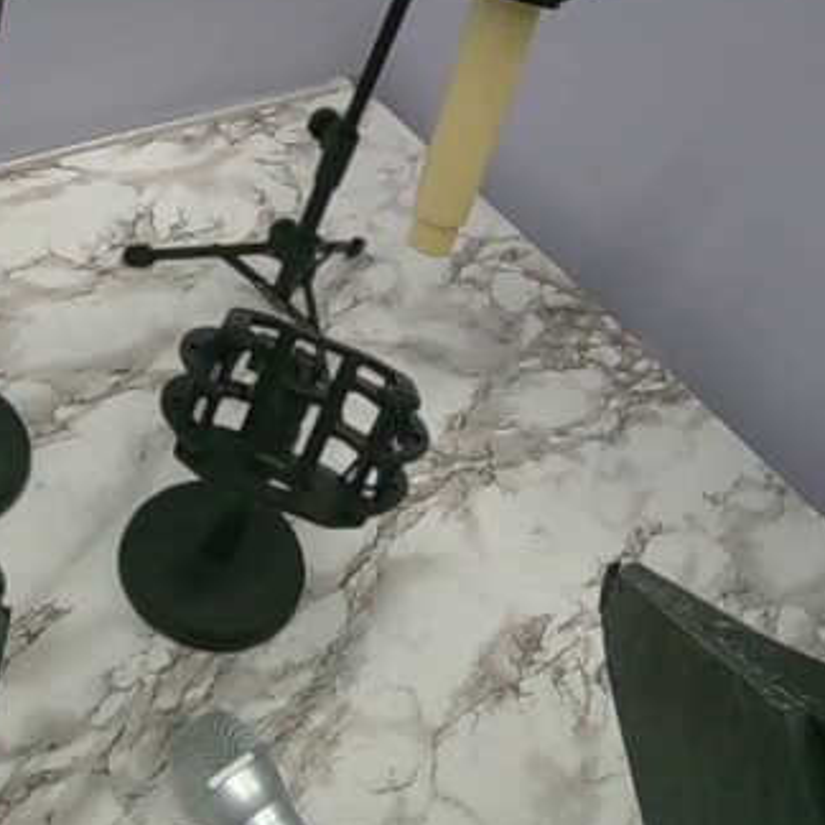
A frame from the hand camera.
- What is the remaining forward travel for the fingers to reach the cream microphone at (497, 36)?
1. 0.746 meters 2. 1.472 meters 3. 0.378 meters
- 3.
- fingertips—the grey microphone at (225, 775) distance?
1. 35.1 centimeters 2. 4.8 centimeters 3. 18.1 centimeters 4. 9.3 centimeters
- 1.
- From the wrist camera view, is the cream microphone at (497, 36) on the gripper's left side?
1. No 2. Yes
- 1.
